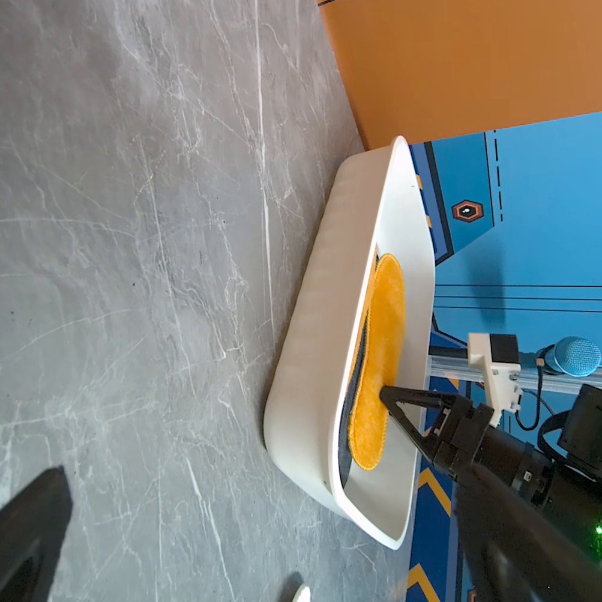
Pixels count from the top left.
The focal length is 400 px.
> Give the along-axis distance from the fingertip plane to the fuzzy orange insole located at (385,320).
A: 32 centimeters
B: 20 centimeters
A: 32 centimeters
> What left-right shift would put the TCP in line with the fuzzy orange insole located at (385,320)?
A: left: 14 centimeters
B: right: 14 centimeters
B: right: 14 centimeters
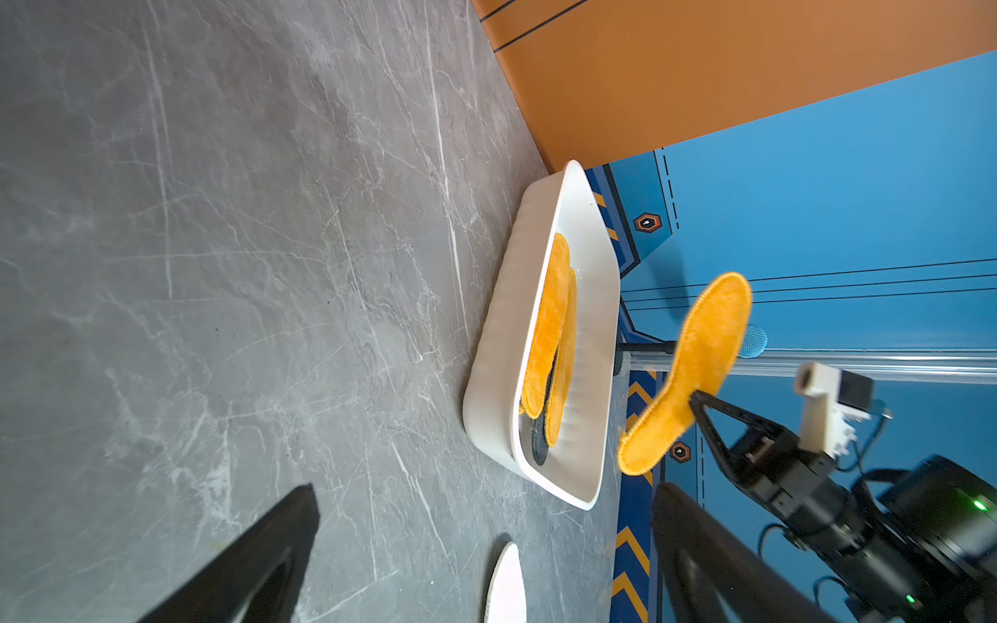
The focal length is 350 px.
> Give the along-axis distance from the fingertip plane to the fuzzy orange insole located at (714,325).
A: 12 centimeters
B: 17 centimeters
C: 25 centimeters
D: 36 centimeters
C: 25 centimeters
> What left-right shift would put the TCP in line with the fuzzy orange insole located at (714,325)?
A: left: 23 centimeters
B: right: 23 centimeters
B: right: 23 centimeters
